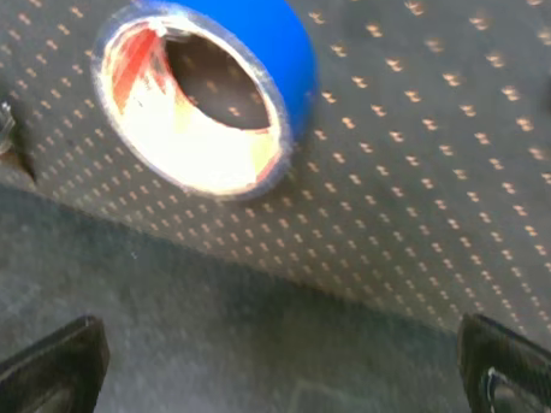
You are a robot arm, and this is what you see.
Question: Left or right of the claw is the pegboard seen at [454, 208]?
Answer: right

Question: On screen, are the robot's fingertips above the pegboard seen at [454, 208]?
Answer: no

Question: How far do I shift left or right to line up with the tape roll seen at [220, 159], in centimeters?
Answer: left 4.2 cm

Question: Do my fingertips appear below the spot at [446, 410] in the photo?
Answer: no

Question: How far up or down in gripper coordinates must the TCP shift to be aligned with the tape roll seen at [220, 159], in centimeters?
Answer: down 2.1 cm

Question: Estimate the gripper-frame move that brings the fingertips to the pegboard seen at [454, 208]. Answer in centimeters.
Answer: right 10.5 cm, down 4.8 cm, forward 14.4 cm

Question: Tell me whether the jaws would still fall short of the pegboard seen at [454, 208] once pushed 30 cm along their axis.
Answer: no

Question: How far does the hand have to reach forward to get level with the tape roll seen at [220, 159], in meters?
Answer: about 0.157 m

